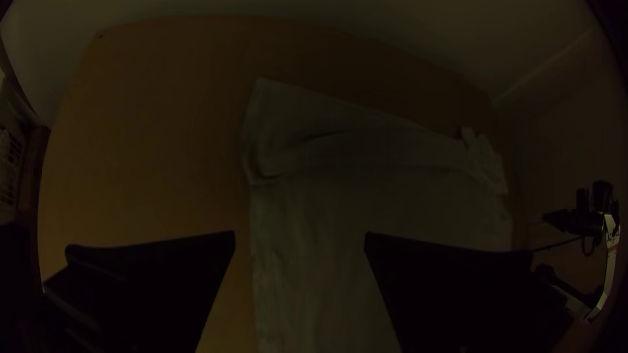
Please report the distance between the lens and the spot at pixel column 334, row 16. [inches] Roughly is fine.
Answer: 15 inches
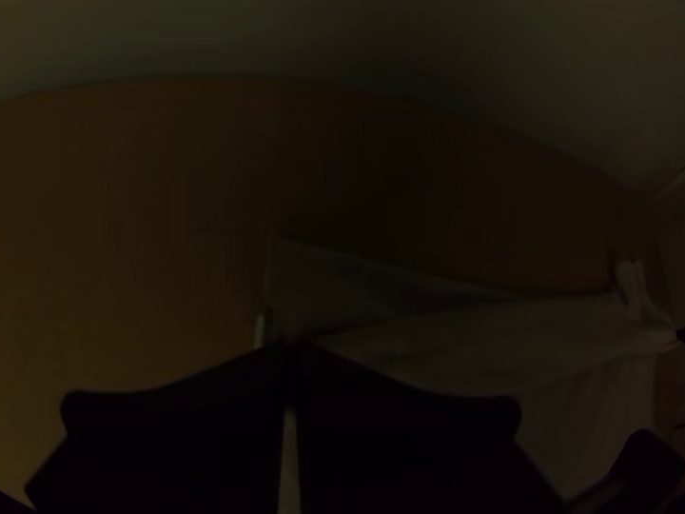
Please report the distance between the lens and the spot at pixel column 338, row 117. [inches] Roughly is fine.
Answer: 10 inches
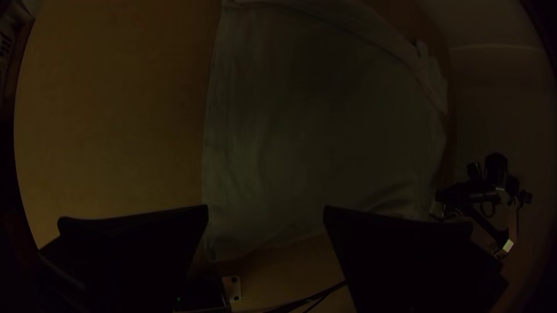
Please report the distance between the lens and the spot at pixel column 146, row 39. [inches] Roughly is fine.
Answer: 6 inches
